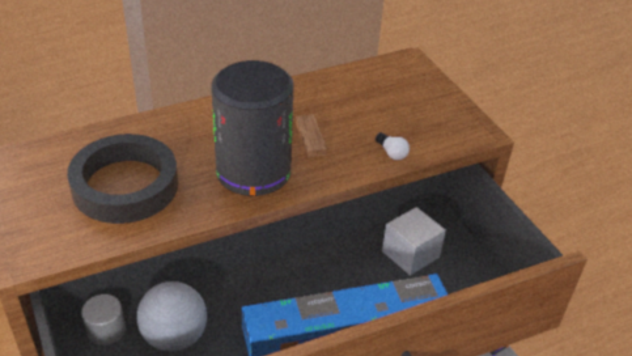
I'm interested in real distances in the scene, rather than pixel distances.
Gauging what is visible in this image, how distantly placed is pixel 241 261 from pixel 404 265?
0.571 ft

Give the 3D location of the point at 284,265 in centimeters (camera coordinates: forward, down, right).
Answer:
(84.3, 9.4, -3.4)

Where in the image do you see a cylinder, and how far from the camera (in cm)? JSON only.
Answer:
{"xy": [104, 320], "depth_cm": 73.3}

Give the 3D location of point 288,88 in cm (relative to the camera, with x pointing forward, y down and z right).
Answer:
(69.9, -7.9, -2.5)

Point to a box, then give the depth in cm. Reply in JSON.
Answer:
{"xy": [330, 313], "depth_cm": 75.2}

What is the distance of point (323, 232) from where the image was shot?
2.839ft

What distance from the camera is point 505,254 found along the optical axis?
0.84 meters

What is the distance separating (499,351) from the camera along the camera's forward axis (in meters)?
1.08

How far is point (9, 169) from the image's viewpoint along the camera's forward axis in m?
0.77

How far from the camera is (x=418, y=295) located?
77.5 cm

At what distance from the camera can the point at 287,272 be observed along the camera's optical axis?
2.739 ft

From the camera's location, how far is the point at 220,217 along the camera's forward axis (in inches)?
28.67

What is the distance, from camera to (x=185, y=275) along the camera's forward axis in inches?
31.96

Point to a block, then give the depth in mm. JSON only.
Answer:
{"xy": [412, 241], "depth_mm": 818}
